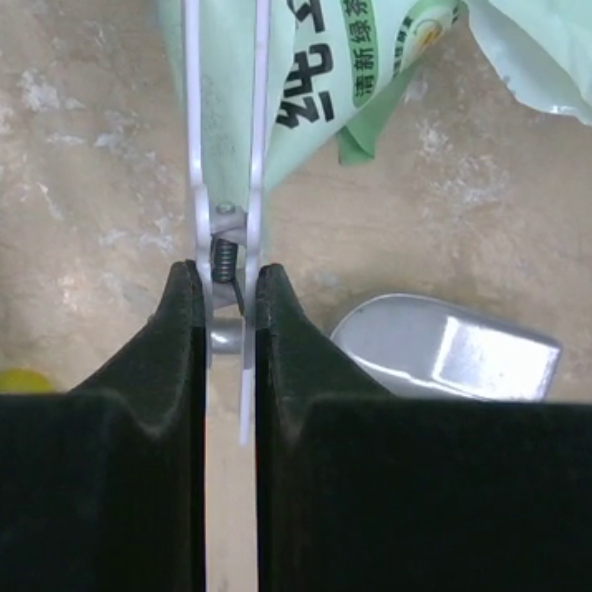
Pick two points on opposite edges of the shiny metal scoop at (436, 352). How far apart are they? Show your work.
True span ≈ 12.6 cm
Endpoints: (340, 324), (550, 386)
Span in pixels = √((550 - 340)² + (386 - 324)²) = 219 px
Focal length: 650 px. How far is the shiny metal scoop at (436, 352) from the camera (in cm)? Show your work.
Depth = focal length × true span / span in pixels = 650 × 12.6 / 219 = 37.4 cm
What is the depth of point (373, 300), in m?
0.38
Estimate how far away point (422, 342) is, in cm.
39.1
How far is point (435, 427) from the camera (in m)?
0.03
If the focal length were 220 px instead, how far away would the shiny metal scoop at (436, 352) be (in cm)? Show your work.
Depth = focal length × true span / span in pixels = 220 × 12.6 / 219 = 12.7 cm
